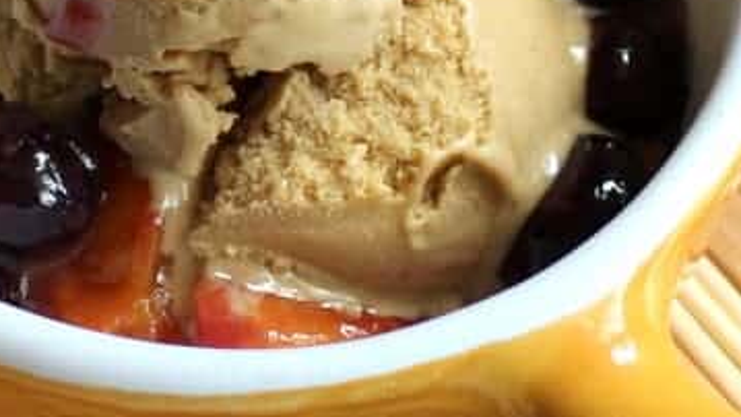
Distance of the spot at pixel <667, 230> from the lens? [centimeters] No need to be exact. That's 26 cm.
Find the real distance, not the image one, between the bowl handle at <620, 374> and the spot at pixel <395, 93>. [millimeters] Straight line: 41 mm.
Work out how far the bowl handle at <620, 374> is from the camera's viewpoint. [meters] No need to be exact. Roughly 0.25 m.
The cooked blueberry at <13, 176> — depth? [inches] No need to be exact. Maybe 11 in.
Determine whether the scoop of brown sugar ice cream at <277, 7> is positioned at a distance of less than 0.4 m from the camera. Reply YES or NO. YES
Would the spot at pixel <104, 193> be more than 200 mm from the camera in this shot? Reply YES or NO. YES
